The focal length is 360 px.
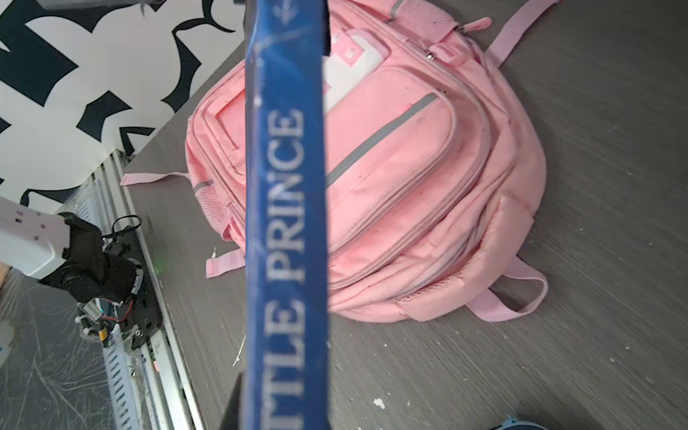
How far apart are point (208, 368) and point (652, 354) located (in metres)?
0.426

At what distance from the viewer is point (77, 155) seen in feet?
2.162

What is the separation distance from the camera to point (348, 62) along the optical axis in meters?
0.459

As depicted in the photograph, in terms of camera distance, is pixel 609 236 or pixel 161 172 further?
pixel 161 172

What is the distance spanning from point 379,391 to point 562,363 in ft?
0.506

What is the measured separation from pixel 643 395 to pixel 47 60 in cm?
83.9

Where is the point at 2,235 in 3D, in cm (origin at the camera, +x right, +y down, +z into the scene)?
(-38.9, 2.4, 35.2)

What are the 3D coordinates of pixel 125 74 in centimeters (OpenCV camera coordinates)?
(-42.6, -25.6, 62.2)

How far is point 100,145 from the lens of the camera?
2.214 ft

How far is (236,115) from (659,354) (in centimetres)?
48.1

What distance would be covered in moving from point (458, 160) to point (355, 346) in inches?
8.07

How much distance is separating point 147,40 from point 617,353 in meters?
0.759

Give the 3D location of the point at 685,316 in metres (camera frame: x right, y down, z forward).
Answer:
(0.247, 0.067, 0.332)

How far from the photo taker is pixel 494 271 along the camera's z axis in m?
0.344

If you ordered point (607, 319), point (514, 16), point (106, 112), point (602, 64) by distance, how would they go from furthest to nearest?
point (106, 112) > point (514, 16) > point (602, 64) > point (607, 319)

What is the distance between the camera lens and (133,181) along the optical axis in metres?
0.632

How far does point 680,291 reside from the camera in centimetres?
33.7

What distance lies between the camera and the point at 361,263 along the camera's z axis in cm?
36.3

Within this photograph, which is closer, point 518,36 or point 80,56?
point 518,36

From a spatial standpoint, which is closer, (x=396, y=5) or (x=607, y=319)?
(x=607, y=319)

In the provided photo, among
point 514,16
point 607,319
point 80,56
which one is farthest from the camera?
point 80,56

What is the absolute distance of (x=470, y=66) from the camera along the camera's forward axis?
431mm

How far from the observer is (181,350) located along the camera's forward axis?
0.476 meters
